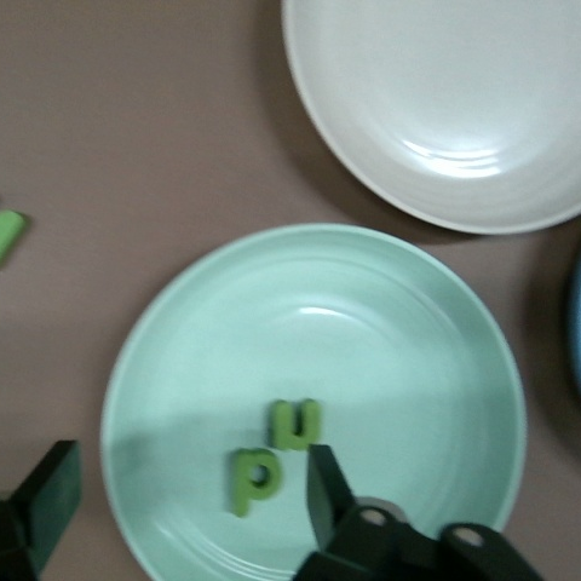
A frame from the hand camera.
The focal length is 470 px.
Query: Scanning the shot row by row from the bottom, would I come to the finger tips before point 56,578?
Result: no
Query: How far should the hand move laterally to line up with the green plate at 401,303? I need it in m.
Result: 0.100 m right
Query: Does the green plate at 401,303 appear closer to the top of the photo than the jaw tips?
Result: yes
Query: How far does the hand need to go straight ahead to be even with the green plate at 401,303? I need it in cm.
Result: 7.6 cm
